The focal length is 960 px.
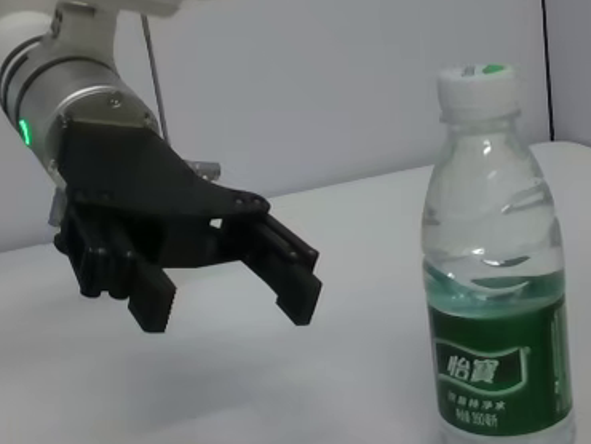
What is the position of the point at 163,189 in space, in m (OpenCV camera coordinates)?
(-0.056, -0.014, 0.419)

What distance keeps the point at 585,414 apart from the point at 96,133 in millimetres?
271

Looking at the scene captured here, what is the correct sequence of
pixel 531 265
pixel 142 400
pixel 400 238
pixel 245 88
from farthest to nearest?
pixel 245 88
pixel 400 238
pixel 142 400
pixel 531 265

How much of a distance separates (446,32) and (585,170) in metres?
0.20

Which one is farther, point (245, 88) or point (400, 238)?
point (245, 88)

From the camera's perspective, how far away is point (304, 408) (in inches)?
20.52

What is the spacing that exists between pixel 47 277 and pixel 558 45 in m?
0.54

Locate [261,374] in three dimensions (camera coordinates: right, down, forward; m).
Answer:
(-0.020, 0.088, 0.567)

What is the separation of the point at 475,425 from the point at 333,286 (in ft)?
0.90

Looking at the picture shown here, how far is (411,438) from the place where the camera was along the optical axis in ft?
1.56

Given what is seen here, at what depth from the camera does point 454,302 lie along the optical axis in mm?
402

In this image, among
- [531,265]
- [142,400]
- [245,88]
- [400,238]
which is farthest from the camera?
[245,88]

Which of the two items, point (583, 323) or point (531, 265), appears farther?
point (583, 323)

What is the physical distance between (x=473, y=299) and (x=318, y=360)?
0.638 feet

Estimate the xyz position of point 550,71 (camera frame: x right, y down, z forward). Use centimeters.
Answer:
(26.5, -15.7, 98.9)

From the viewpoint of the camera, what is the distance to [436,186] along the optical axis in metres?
0.40

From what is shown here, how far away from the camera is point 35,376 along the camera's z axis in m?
0.61

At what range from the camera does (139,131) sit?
1.509ft

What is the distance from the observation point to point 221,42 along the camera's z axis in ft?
2.88

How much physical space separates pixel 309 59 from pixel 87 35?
44.2 centimetres

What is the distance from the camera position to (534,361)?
401 millimetres

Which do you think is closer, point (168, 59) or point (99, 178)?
point (99, 178)

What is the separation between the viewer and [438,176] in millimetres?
400
